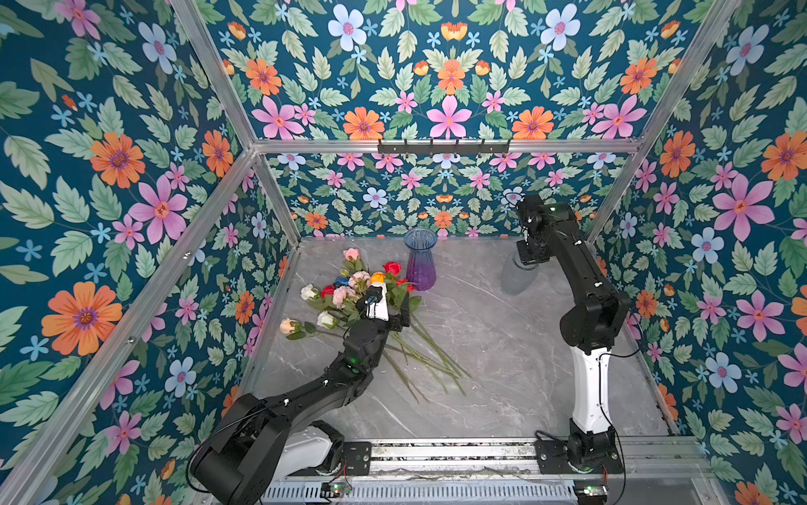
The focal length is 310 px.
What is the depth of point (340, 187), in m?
1.069
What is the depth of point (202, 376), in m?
0.780
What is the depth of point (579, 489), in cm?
71.9
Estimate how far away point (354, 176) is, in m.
1.042
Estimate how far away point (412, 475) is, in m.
0.730
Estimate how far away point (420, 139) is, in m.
0.942
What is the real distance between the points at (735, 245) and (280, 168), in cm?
124.7
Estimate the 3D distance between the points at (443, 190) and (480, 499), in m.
0.893
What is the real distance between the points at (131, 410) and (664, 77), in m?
1.446
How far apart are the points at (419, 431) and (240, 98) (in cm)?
102.1
